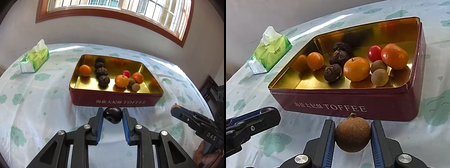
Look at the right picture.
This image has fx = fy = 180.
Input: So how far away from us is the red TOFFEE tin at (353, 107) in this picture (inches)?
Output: roughly 8.0 inches
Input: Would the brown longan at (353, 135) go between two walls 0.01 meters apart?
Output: nope
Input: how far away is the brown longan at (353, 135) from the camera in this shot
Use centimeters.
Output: roughly 10.4 centimeters
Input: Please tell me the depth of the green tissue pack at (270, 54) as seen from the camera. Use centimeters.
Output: roughly 48.1 centimeters
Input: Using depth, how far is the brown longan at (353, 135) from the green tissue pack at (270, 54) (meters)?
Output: roughly 0.463 meters
